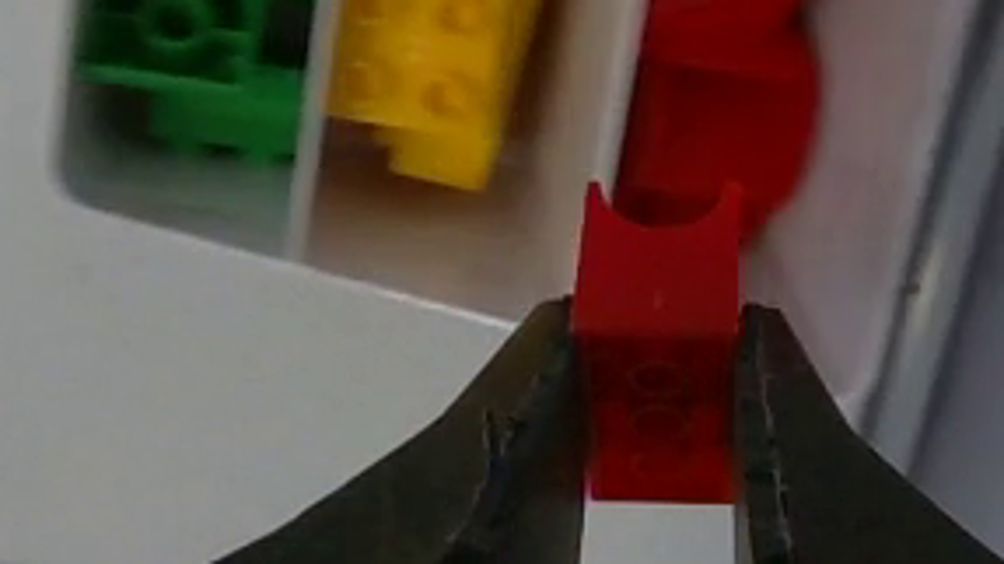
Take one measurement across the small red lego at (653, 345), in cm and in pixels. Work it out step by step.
Physical size: about 1.5 cm
Opposite edges: (578, 345), (736, 345)
Size in the image = 736 - 578 = 158 px
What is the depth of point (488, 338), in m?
0.36
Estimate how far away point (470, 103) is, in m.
0.26
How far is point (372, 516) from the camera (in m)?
0.09
